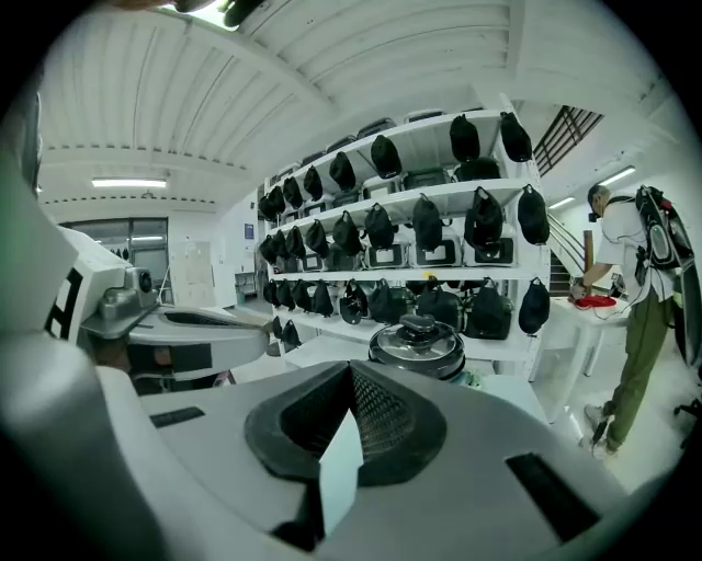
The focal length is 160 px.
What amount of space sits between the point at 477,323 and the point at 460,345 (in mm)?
489

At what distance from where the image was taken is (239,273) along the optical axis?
385.3cm

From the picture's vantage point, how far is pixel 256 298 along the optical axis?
13.672 feet

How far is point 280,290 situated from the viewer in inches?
51.43

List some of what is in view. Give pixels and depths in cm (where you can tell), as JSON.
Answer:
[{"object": "cooker", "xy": [417, 343], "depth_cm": 36.2}, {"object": "person", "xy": [643, 295]}]

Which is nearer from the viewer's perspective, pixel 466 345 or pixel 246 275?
pixel 466 345

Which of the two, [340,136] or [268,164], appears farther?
[268,164]

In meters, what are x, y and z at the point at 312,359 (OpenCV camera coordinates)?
(-0.368, 0.798, 1.519)

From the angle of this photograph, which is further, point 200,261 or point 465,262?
point 200,261

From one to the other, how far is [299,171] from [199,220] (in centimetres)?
370.9

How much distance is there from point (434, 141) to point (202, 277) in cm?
444.2

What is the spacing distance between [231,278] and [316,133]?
3660 millimetres

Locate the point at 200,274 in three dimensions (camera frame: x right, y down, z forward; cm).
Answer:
(-327.5, -10.2, 291.4)

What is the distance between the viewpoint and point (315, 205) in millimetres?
1327

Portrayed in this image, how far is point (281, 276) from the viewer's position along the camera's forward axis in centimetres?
139.8

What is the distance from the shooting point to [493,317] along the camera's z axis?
0.573 meters

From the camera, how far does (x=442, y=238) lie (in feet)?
2.909

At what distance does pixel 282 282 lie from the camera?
4.404 ft
